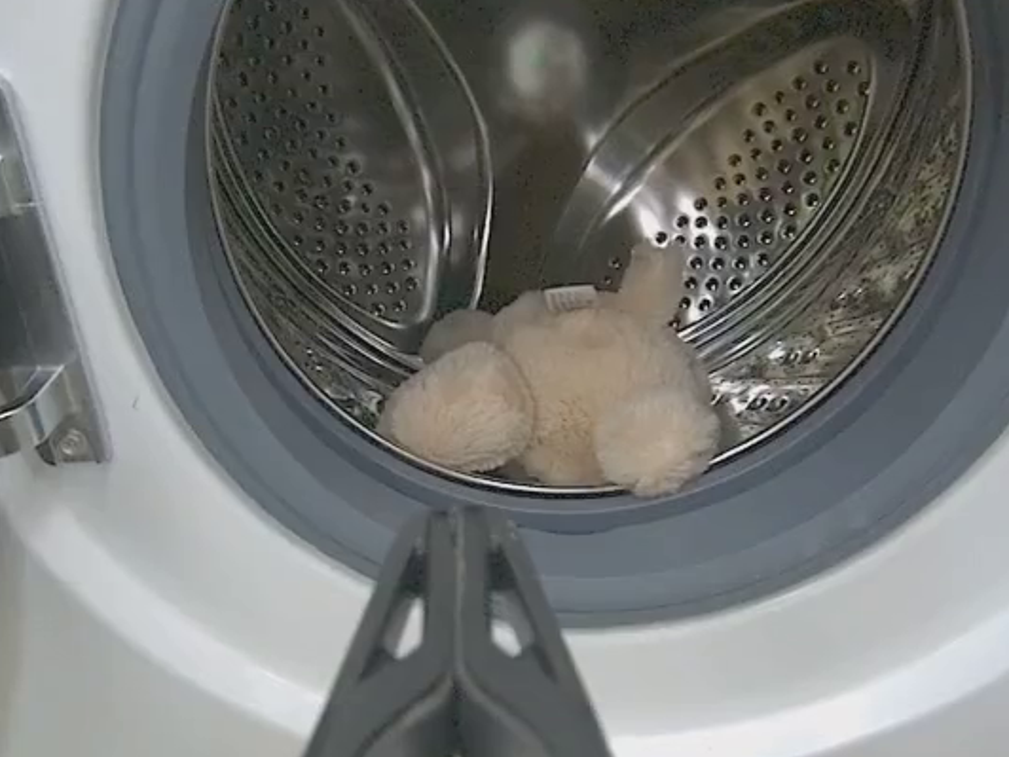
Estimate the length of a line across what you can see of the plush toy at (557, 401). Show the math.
Physical span ≈ 16.8 cm
Endpoints: (390, 438), (701, 370)
Span in the image = sqrt((701 - 390)^2 + (438 - 370)^2) = 318 px
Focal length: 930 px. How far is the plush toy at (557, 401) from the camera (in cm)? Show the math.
Depth = focal length * physical span / span in the image = 930 * 16.8 / 318 = 49.1 cm
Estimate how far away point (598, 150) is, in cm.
67.8
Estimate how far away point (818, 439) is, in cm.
41.6
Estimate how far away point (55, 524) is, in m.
0.379
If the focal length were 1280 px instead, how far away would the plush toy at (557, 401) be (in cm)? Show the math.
Depth = focal length * physical span / span in the image = 1280 * 16.8 / 318 = 67.6 cm
